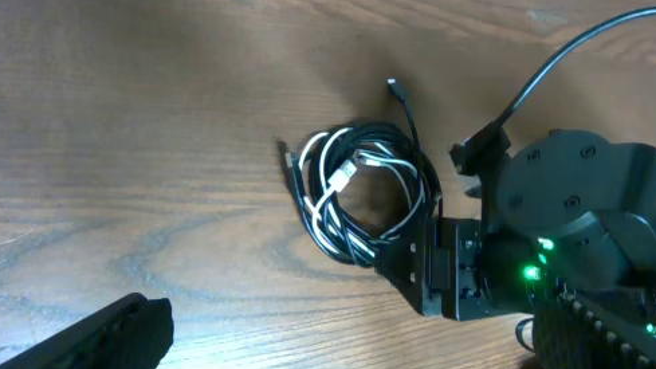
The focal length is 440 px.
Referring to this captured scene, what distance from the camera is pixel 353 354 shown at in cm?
39.3

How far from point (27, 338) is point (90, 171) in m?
0.116

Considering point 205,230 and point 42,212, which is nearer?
point 42,212

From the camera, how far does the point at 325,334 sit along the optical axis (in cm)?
38.4

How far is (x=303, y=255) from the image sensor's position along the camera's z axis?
1.261 ft

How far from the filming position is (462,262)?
278 mm

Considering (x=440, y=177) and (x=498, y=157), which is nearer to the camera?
(x=498, y=157)

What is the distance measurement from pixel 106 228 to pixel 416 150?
0.270 meters

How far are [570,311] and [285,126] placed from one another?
12.65 inches

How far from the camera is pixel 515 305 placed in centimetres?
26.5

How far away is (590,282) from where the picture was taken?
0.190m

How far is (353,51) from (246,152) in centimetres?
15.1

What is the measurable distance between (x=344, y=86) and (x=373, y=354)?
0.826 ft

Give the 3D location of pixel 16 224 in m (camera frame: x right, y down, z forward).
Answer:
(-0.207, 0.027, 0.304)

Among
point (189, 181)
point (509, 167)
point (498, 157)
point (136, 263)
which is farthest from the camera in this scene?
point (189, 181)

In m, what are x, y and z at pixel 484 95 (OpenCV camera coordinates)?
(0.184, -0.104, 0.496)

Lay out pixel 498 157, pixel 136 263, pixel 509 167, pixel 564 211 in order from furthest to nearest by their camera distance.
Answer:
1. pixel 136 263
2. pixel 498 157
3. pixel 509 167
4. pixel 564 211

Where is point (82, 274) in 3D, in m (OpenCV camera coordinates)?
(-0.170, 0.062, 0.316)

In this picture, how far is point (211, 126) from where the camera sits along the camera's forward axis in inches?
14.30

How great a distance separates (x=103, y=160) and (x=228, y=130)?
0.310 feet

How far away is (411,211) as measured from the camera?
421 millimetres

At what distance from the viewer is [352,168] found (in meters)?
0.394

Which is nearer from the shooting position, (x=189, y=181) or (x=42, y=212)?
(x=42, y=212)
